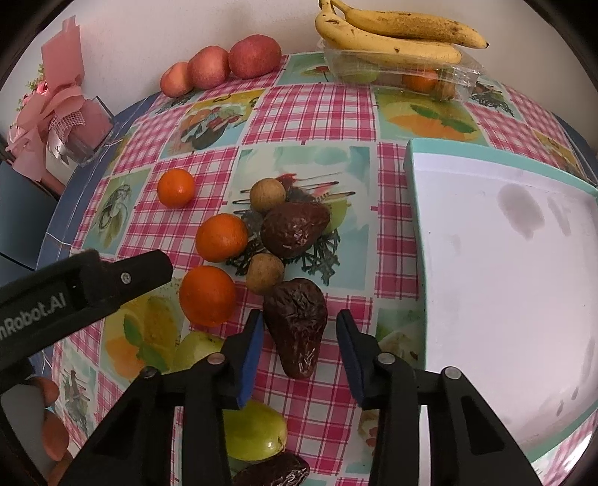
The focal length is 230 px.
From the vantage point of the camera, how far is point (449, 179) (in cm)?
13.6

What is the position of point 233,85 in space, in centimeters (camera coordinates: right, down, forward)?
(-9.6, -25.4, 26.0)

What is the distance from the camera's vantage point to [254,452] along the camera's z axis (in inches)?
3.41

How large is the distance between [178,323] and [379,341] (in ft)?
0.461

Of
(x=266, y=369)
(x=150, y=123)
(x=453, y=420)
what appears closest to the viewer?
(x=453, y=420)

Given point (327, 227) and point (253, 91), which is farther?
point (253, 91)

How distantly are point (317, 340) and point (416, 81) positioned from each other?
272mm

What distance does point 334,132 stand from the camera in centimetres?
17.5

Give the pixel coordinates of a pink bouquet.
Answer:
[56, 108]

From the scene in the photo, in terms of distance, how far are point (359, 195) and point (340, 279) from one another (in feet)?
0.204

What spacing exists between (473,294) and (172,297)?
0.214 meters

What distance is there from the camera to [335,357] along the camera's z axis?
125 millimetres

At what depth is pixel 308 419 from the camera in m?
0.114

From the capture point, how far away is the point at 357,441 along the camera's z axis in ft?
0.337

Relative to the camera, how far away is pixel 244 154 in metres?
0.190

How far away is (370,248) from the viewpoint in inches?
5.60

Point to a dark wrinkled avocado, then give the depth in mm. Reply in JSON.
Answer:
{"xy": [296, 325], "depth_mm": 102}

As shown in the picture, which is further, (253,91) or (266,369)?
(253,91)

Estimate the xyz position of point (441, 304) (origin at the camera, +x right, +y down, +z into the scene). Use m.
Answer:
(0.086, 0.028, 0.116)
